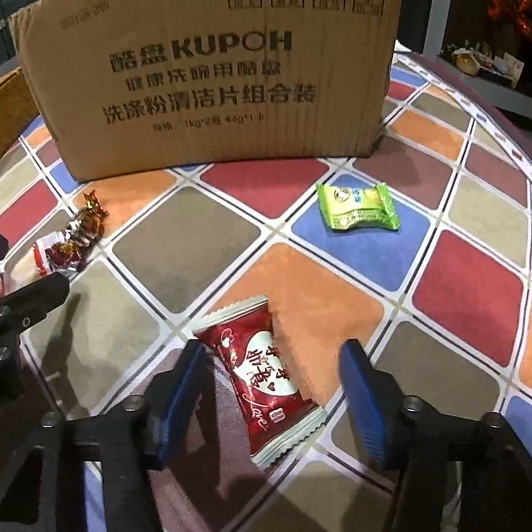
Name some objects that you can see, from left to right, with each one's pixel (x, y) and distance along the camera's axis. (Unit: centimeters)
- red candy packet: [276, 416]; 9.7 cm
- green candy packet: [342, 208]; 16.0 cm

